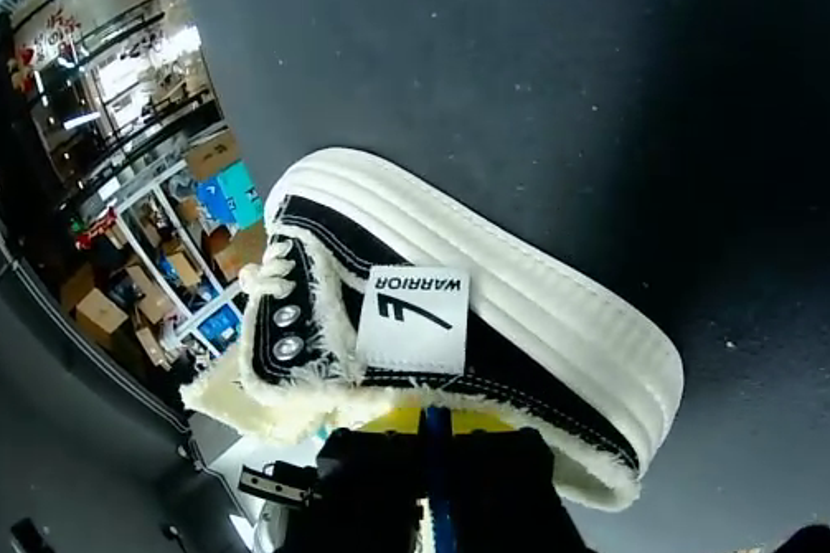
With x increasing to the right across the image, is the x-coordinate of the shoe greater than that of the white tag seen at (416, 306)? Answer in JSON.
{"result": "yes"}
With the camera looking straight north, which compass direction, west or east, leads from the shoe toward the white tag seen at (416, 306)? Answer in JSON.
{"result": "west"}
